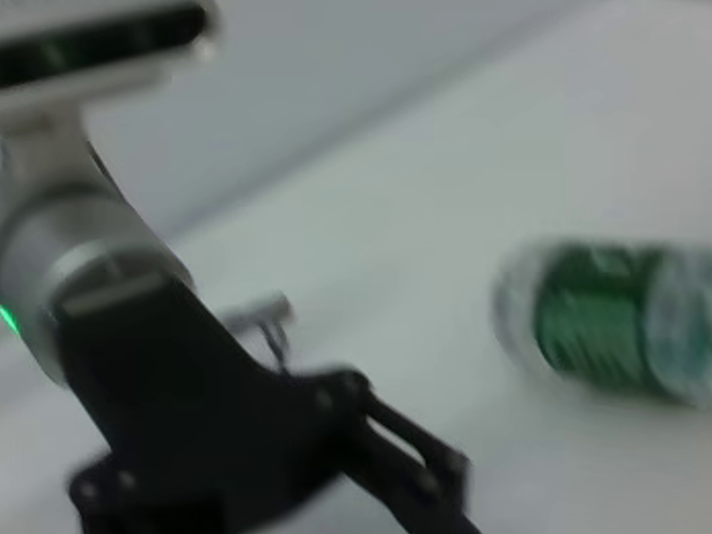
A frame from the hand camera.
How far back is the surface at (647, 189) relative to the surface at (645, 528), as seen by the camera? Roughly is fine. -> 21cm.
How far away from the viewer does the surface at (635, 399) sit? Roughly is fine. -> 51cm.
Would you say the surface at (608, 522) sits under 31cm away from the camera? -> No.
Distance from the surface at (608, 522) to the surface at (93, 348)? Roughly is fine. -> 20cm.
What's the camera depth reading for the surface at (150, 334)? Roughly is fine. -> 39cm.
